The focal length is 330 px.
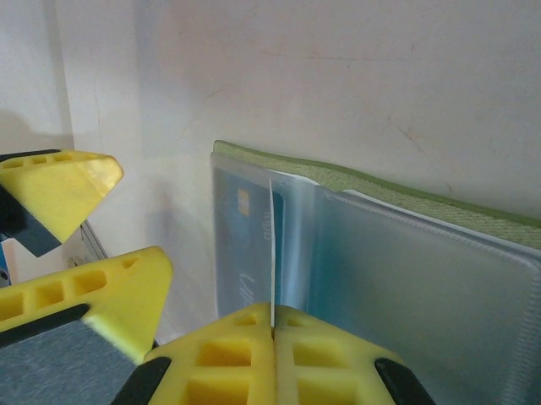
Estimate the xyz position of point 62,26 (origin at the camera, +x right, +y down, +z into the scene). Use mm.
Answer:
(-285, -244, 455)

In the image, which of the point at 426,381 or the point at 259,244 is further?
the point at 259,244

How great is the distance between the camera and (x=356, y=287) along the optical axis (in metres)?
0.110

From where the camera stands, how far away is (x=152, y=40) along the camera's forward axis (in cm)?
21.7

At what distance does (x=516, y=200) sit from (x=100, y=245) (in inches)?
21.25

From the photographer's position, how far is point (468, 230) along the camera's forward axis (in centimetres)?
8.0

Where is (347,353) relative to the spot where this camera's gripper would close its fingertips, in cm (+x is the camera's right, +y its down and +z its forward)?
(1.5, -0.3, -2.7)

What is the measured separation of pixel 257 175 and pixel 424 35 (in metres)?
0.080

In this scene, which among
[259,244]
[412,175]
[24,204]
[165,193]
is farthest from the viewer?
[165,193]

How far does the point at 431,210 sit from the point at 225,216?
0.349 feet

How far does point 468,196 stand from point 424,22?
4.4cm

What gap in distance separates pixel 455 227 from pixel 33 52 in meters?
0.638

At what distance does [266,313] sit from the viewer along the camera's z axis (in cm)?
8.4

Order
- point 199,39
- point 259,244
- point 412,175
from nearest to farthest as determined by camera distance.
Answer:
1. point 412,175
2. point 259,244
3. point 199,39

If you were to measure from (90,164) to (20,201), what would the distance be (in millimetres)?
42

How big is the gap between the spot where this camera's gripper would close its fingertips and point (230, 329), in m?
0.022

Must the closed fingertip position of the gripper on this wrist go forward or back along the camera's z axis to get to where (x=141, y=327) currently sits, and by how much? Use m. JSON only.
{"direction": "forward", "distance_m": 0.023}

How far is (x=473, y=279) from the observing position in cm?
8.1

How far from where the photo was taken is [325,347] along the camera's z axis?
2.84 inches

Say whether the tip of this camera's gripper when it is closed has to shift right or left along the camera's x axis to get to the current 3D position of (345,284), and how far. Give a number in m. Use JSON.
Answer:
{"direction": "right", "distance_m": 0.025}

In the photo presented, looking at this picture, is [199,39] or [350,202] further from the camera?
[199,39]

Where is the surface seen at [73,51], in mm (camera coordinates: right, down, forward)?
(-256, -197, 430)

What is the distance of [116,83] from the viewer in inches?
11.77

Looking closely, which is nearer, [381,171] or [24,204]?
[381,171]

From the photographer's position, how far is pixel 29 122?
53.3 centimetres

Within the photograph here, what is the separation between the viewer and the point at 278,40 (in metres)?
0.122

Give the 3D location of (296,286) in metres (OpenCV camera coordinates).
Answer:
(0.010, 0.032, 0.127)
